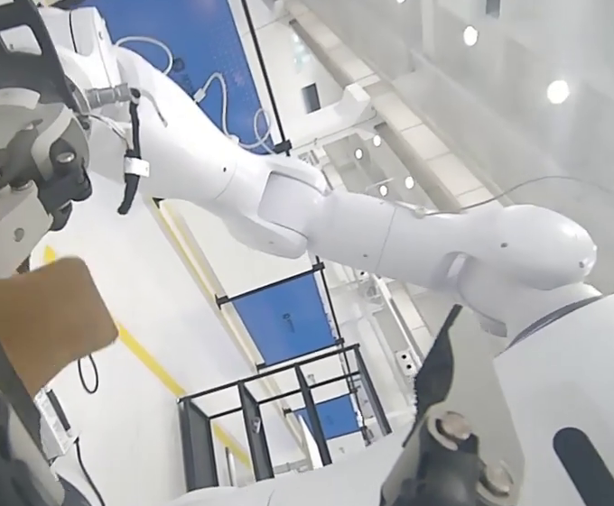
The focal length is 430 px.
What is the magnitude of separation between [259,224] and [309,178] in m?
0.081

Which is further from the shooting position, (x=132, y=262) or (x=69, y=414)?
(x=132, y=262)

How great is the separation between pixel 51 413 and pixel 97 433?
1.242 ft

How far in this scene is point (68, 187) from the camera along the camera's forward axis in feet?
0.609

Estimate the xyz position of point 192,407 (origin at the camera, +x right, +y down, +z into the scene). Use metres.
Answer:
(-0.676, 0.932, 2.481)

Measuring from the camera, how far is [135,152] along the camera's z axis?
0.294 metres

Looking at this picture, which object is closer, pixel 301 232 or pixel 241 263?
pixel 301 232

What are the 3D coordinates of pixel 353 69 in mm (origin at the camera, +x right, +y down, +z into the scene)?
(617, -2519, 6322)

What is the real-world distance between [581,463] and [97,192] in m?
2.520

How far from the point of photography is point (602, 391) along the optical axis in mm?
317

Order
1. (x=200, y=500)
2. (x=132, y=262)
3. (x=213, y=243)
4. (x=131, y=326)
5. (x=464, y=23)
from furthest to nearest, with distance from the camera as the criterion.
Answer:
(x=464, y=23) → (x=213, y=243) → (x=132, y=262) → (x=131, y=326) → (x=200, y=500)

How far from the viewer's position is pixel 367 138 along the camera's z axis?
6.260m

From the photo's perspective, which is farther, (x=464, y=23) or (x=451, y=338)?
(x=464, y=23)

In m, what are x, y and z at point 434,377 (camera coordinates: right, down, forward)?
(0.029, 0.029, 0.105)

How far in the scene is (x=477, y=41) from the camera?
194.12 inches

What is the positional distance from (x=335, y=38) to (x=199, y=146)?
6.798m

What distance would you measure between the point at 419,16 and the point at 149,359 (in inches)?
200.15

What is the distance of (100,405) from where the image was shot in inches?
62.11

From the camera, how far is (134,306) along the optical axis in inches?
90.78

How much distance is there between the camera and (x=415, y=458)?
7.9 cm

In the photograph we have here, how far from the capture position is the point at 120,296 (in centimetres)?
216.2

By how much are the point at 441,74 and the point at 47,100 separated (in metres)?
5.930

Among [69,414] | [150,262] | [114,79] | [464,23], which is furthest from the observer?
[464,23]
